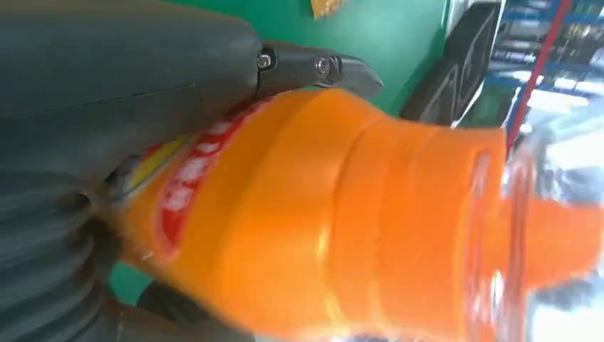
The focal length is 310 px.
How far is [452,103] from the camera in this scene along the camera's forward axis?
2.576ft

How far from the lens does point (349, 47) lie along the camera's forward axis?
0.426 metres

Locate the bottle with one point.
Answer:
(357,213)

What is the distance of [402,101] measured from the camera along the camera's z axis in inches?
25.27

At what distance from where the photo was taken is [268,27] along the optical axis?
0.302m
